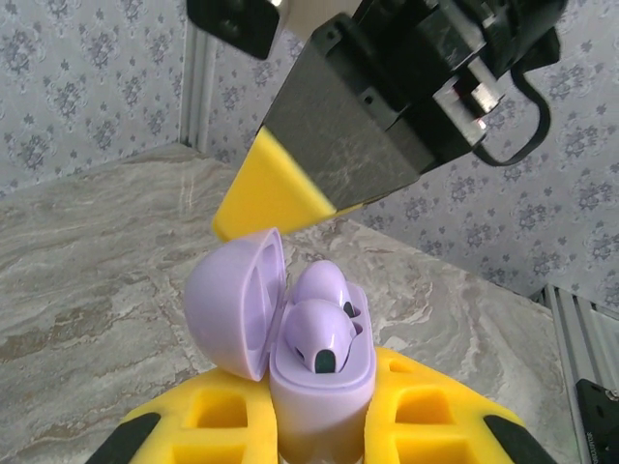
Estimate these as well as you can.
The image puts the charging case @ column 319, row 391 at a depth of 6.3 cm.
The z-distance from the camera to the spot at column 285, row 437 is 6.8 cm.
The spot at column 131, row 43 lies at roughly 58.7 cm from the camera.
